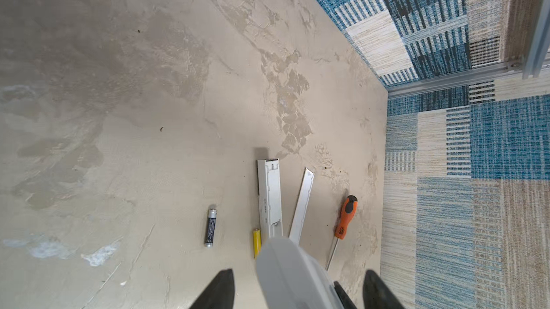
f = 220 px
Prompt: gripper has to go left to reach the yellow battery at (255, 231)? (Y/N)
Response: Y

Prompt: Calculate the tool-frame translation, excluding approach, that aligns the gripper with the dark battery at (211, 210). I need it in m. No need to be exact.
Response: left: 0.10, down: 0.09

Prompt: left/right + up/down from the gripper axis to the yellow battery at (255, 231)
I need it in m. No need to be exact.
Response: left: 0.06, down: 0.15

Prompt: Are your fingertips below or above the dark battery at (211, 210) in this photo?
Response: below

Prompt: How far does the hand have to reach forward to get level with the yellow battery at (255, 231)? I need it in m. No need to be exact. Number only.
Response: 0.19

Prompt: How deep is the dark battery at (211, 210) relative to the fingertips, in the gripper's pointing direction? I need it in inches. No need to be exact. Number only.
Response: 6

